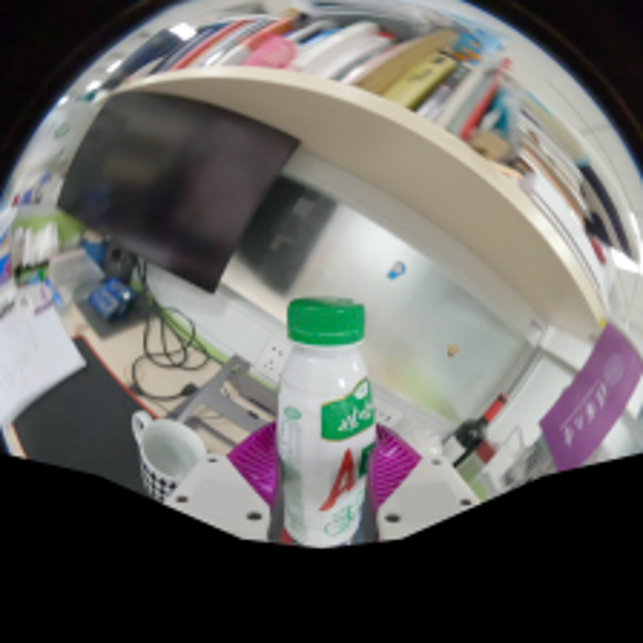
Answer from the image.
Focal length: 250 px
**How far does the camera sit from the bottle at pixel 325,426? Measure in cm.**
About 9.5 cm.

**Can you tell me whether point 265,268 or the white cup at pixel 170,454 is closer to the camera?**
The white cup at pixel 170,454, by the look of it.

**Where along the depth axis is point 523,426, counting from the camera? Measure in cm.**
Maybe 36.0 cm.

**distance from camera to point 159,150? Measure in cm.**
Roughly 31.0 cm.

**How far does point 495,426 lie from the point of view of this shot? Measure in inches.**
That's 17.5 in.

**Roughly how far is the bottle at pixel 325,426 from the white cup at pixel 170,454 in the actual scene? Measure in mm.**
Just about 280 mm.

